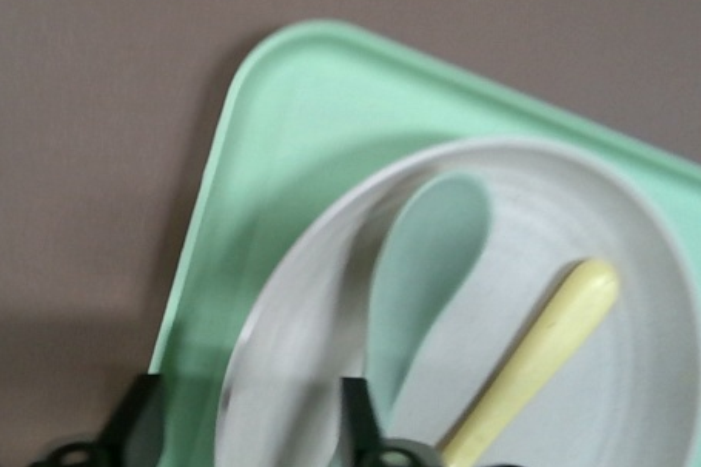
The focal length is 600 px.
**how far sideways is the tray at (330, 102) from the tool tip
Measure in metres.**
right by 0.025 m

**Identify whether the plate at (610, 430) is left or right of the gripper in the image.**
right

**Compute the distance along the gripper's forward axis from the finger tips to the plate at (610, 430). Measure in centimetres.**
6.0 cm

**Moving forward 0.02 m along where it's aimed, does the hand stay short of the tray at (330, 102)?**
yes

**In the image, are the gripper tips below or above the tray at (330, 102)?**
below

